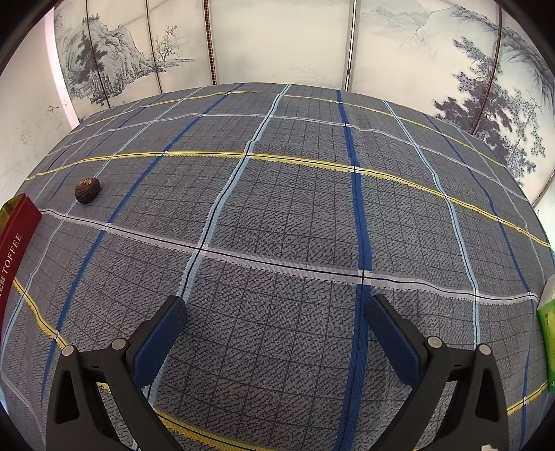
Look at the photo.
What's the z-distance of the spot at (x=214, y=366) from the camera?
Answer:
About 9.2 centimetres
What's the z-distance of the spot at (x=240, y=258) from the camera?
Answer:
About 13.1 centimetres
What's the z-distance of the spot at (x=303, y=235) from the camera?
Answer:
About 14.1 centimetres
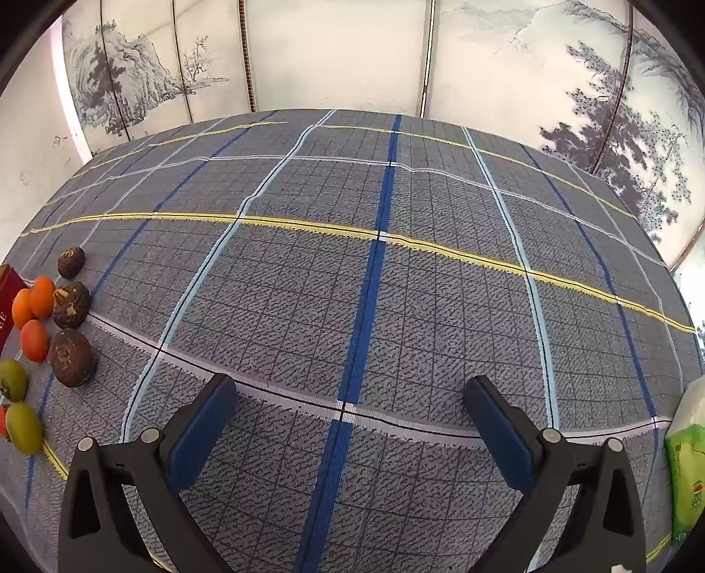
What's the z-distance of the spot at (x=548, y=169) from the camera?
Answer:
About 28.0 centimetres
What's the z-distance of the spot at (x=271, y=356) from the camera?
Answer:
About 12.1 centimetres
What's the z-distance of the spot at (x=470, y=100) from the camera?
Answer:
About 49.2 centimetres
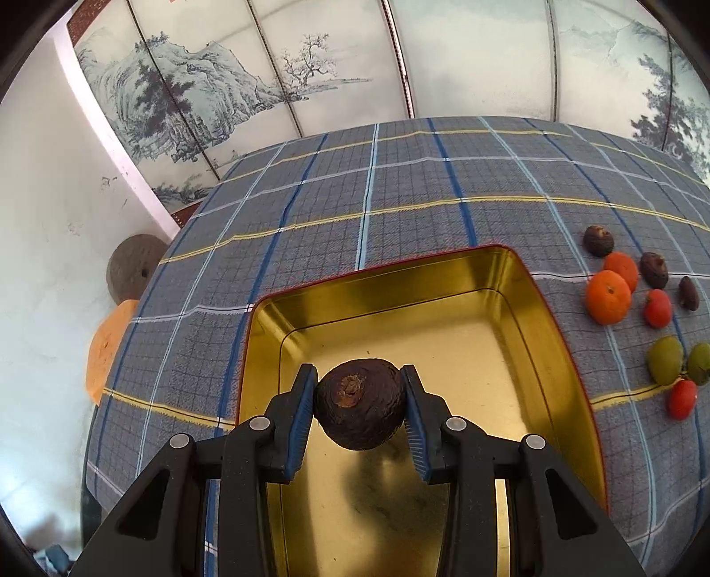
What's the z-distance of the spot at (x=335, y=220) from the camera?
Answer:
About 28.8 centimetres
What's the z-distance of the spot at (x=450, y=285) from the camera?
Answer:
About 18.3 centimetres
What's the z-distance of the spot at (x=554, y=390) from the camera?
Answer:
About 11.9 centimetres
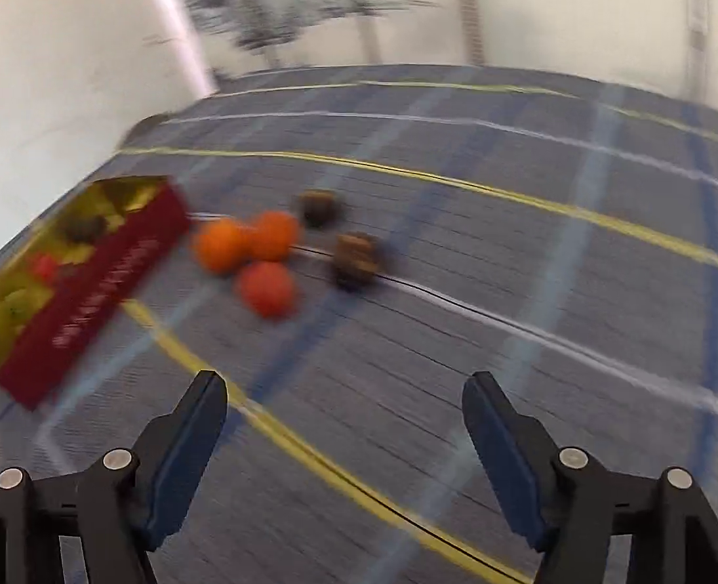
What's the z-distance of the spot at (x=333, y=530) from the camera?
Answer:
About 14.7 centimetres
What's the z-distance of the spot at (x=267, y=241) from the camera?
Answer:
About 26.2 centimetres
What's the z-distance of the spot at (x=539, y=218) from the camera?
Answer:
About 25.0 centimetres
